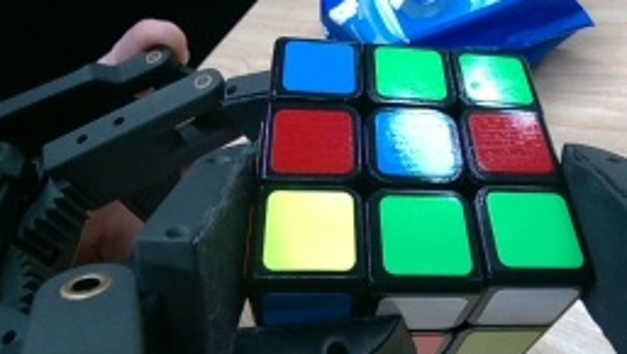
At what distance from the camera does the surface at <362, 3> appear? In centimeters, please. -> Roughly 32.7 centimeters from the viewpoint.
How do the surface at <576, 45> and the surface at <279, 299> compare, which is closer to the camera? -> Pretty sure it's the surface at <279, 299>.
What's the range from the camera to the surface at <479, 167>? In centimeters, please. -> 9.1 centimeters, roughly.
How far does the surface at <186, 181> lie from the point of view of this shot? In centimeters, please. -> Its depth is about 8.1 centimeters.
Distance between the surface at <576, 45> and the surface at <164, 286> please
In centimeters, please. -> About 24.8 centimeters apart.
